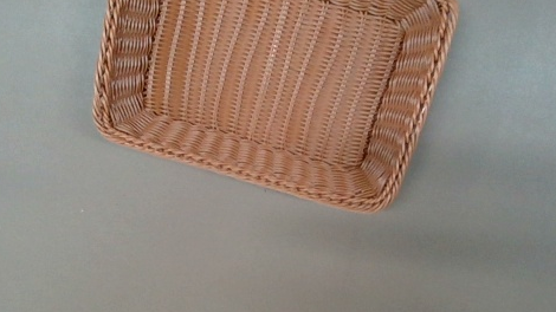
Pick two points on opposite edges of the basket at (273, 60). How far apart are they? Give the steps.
True size ≈ 34.3 cm
Opposite edges: (107, 11), (427, 105)
Size in the image = √((427 − 107)² + (105 − 11)²) = 334 px
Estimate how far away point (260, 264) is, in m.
0.599
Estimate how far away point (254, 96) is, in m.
0.540
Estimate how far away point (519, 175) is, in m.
0.553
